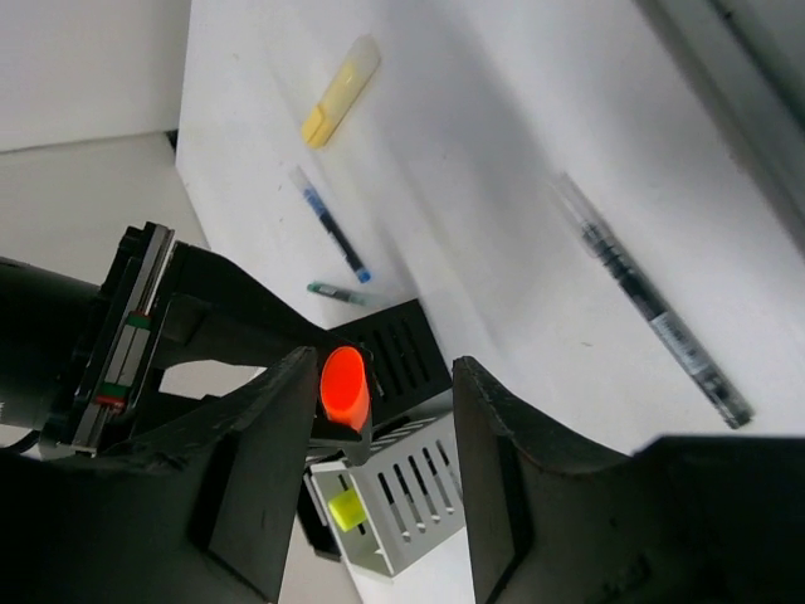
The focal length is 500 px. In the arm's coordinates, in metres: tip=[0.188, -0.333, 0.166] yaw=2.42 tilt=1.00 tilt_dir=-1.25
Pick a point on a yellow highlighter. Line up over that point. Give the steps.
Yellow highlighter: pixel (361, 62)
Going straight down, the gripper lands at: (650, 261)
Error right in the picture ≈ -0.226 m
Error up in the picture ≈ 0.087 m
Picture right, in the arm's axes = (cos(yaw), sin(yaw)) = (cos(2.42), sin(2.42)) = (-0.751, 0.661)
Picture up, in the arm's axes = (-sin(yaw), cos(yaw)) = (-0.661, -0.751)
Move = error right × picture right + error up × picture up = -0.226 × (-0.751, 0.661) + 0.087 × (-0.661, -0.751) = (0.112, -0.215) m
Goal = tip + move = (0.188, -0.333) + (0.112, -0.215) = (0.300, -0.548) m
Distance to move = √(0.112² + (-0.215)²) = 0.242 m
Lined up before the move (within 0.02 m)? 0.242 ≥ 0.02, so no
